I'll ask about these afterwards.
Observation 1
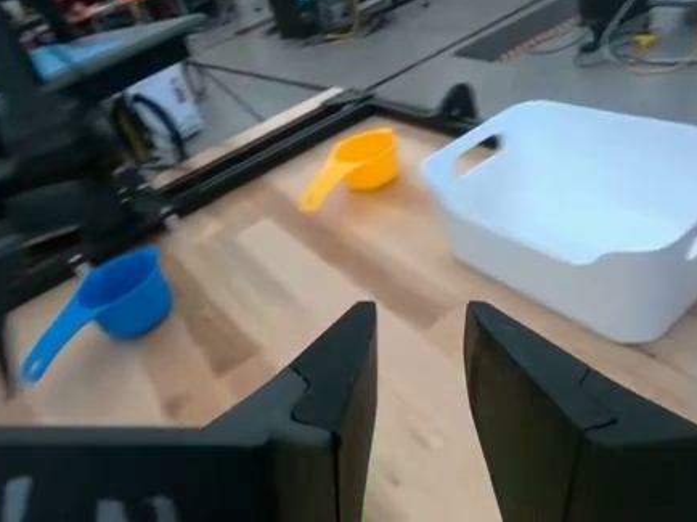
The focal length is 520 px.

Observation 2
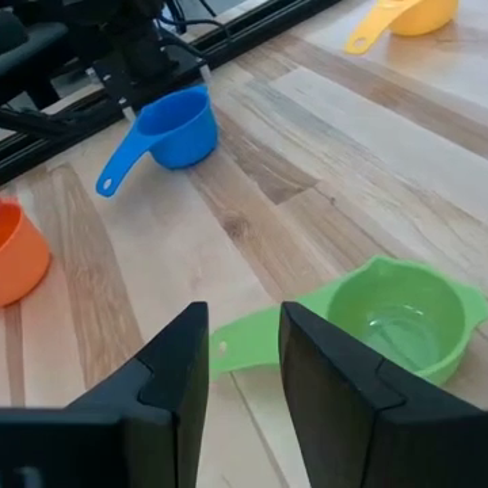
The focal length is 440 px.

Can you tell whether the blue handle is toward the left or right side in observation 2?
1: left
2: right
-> 1
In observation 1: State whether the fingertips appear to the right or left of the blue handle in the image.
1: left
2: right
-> 2
